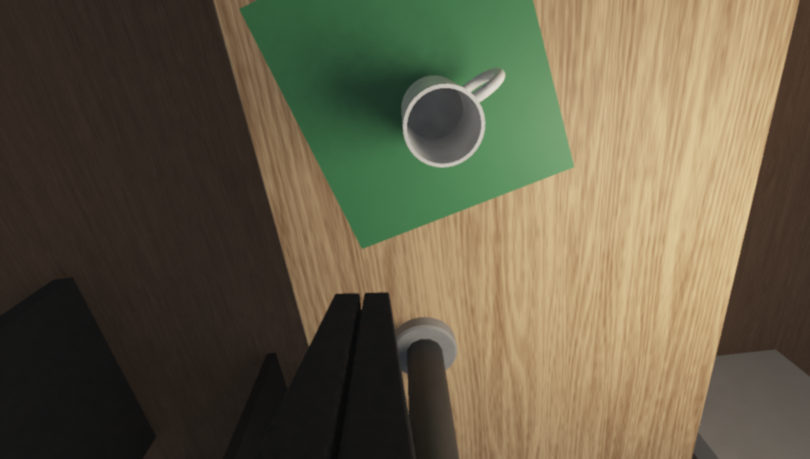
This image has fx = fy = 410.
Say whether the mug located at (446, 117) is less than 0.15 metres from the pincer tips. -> nope
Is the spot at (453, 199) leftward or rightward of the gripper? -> Should be right.
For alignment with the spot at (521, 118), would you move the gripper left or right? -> My answer: right.
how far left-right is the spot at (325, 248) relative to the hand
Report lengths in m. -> Looks like 0.079 metres to the left.
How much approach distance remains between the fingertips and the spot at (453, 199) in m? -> 0.362 metres along the approach axis.
